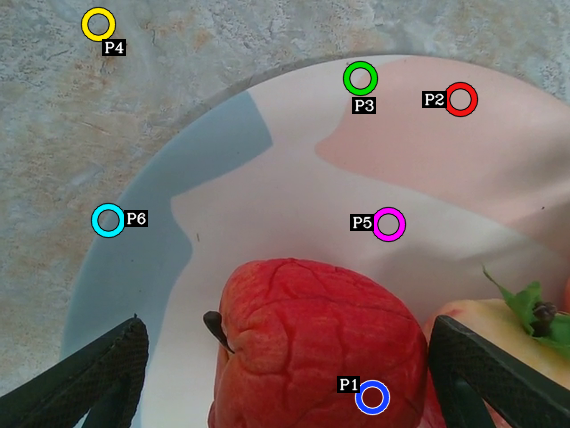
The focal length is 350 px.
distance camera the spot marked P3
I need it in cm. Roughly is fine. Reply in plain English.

Depth: 13 cm.

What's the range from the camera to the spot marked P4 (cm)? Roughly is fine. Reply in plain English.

13 cm, roughly.

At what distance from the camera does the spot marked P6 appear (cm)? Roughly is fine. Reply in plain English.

Looks like 13 cm.

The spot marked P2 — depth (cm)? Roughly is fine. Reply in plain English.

About 13 cm.

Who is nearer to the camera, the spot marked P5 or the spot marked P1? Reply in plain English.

The spot marked P1 is closest.

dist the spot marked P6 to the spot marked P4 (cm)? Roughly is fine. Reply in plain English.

Estimated: 7 cm.

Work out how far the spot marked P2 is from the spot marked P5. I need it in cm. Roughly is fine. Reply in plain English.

~5 cm

